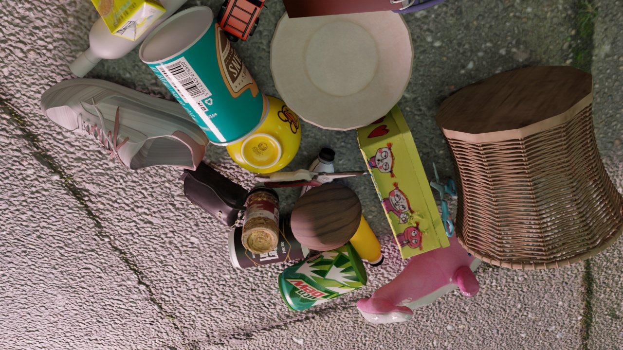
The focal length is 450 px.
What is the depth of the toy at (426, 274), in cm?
77.0
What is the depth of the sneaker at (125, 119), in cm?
61.5
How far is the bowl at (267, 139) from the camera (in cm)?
65.4
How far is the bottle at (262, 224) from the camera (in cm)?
70.9
